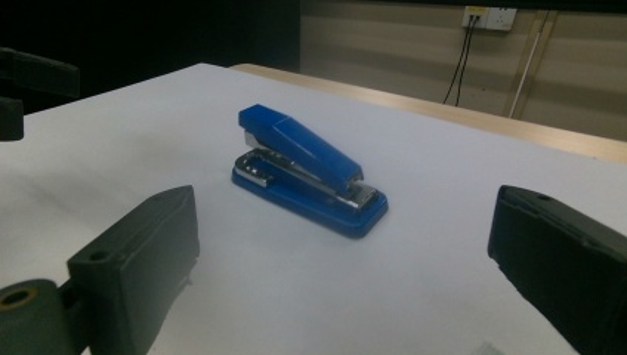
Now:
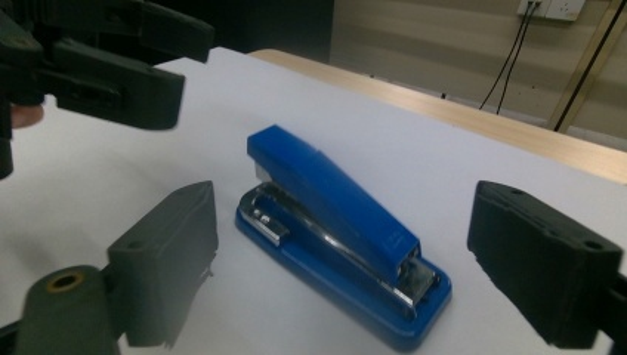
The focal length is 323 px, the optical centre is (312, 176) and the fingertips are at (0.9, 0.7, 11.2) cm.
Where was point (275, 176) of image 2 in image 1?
[259, 137]
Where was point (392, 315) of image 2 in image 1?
[346, 217]
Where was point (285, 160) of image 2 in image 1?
[265, 123]
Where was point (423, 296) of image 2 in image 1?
[366, 204]
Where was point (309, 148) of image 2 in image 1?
[283, 115]
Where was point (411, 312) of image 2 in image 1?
[357, 211]
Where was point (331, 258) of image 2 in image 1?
[306, 189]
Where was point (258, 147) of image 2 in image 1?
[246, 117]
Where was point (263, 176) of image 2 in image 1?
[251, 141]
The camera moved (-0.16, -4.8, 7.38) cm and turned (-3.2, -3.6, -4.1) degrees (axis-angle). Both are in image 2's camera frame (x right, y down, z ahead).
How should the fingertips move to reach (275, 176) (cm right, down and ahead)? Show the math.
Same point in image 1: (259, 137)
Lens distortion: small
Corrected for the turn = (259, 137) rotated by (3.2, 3.6, 4.1) degrees = (283, 116)
Disparity in y = 116 − 176 = -60 px
Pixels from centre = 116 − 176 = -60 px
Depth = (focal length × move down − pixels from centre × move ahead) / disparity = (323 × (-4.8) − (-60) × 7.38) / (-60) = (-1550.4 − (-442.8)) / (-60) = -1107.6 / (-60) = 18.5 cm
Right of the camera = (x − centre x) × depth / focal length = (275 − 312) × 18.5 / 323 = -2.1 cm
Down from the camera = (y − centre y) × depth / focal length = (176 − 176) × 18.5 / 323 = 0.0 cm
Offset = (right, down, depth) − fingertips = (-2.1, 0.0, 18.5) − (0.9, 0.7, 11.2) = (-3.0, -0.7, 7.3) cm
Would the fingertips close on that exact spot? no
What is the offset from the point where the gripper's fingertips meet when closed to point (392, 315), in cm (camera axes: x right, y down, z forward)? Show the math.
Same point in image 1: (346, 217)
Lens distortion: small
Corrected for the turn = (346, 217) rotated by (3.2, 3.6, 4.1) degrees = (364, 202)
Disparity in y = 202 − 315 = -113 px
Pixels from centre = 202 − 176 = 26 px
Depth = (focal length × move down − pixels from centre × move ahead) / disparity = (323 × (-4.8) − 26 × 7.38) / (-113) = (-1550.4 − 191.88) / (-113) = -1742.28 / (-113) = 15.4 cm
Right of the camera = (x − centre x) × depth / focal length = (392 − 312) × 15.4 / 323 = 3.8 cm
Down from the camera = (y − centre y) × depth / focal length = (315 − 176) × 15.4 / 323 = 6.6 cm
Offset = (right, down, depth) − fingertips = (3.8, 6.6, 15.4) − (0.9, 0.7, 11.2) = (2.9, 5.9, 4.2) cm
Would the fingertips close on that exact spot? no
